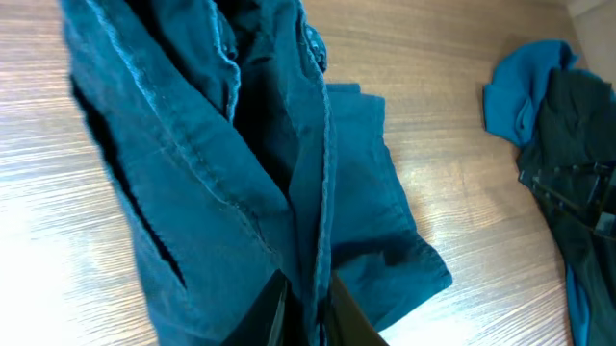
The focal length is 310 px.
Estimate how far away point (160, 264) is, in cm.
25.3
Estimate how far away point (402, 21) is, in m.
0.449
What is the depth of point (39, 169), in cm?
24.5
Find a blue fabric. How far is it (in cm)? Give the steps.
Position in the image: (514, 94)
Edge pixels: (495, 68), (543, 96)
Span in pixels = √((543 − 495)² + (96 − 68)²) = 56 px
Actual span ≈ 9.6 cm
Distance from the camera = focal length × actual span / span in pixels = 310 × 9.6 / 56 = 53.1 cm
